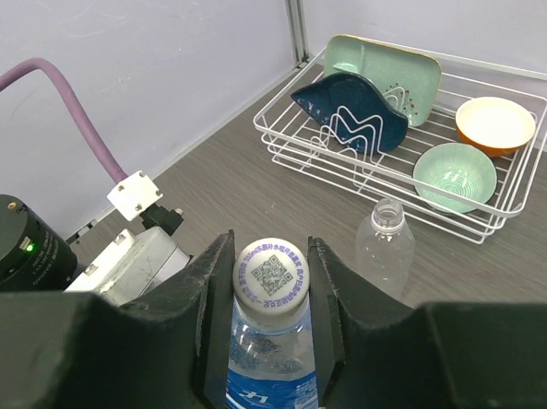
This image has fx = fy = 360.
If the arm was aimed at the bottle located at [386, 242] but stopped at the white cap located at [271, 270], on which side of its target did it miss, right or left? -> left
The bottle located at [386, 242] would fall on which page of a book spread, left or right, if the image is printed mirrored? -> left
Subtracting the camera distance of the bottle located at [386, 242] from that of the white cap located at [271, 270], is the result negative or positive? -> negative
